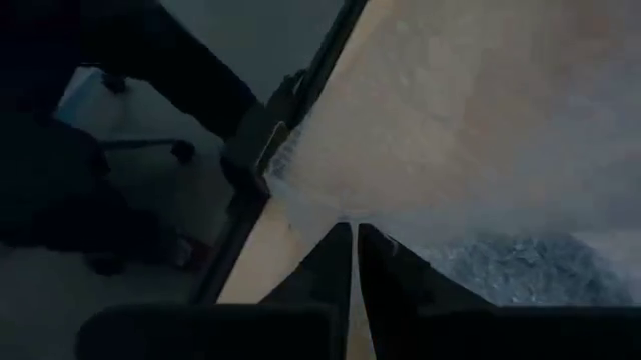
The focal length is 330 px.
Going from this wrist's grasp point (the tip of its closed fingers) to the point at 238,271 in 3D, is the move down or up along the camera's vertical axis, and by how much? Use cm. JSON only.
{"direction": "down", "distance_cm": 4.5}

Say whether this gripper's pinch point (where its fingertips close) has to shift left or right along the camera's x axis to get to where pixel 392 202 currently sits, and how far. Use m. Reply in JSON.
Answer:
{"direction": "right", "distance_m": 0.043}

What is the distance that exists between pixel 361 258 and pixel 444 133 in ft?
0.66

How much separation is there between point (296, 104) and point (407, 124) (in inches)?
3.68

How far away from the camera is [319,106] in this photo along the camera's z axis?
0.924 feet

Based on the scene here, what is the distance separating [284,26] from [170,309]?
145.0cm

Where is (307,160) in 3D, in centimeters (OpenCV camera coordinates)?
(-1.1, -1.7, 26.2)

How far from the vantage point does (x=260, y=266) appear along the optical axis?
0.23 m

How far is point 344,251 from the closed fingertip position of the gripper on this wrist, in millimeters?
28

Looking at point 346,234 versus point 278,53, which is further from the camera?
point 278,53

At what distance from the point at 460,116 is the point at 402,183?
79 mm

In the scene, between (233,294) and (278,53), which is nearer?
(233,294)

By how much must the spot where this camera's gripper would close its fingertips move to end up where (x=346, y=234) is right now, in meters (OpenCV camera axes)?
(-0.003, -0.003, -0.014)

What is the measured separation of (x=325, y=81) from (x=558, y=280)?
0.23 meters

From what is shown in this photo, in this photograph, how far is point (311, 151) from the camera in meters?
0.27

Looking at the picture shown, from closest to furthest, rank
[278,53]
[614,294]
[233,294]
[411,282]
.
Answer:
[411,282]
[614,294]
[233,294]
[278,53]

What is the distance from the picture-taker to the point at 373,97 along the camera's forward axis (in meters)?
0.28

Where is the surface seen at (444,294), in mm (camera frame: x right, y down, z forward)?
(23, 21, 61)

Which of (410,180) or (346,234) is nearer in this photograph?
(346,234)

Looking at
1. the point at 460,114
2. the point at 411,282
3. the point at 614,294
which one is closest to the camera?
the point at 411,282

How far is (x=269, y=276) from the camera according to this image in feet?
0.74

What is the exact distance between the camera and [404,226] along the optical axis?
235 mm

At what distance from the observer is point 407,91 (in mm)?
285

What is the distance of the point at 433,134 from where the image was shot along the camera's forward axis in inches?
10.51

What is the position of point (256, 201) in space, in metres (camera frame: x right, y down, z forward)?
(-0.049, 0.015, 0.245)

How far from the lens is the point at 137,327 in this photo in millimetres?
34

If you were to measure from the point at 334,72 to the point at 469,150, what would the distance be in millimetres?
136
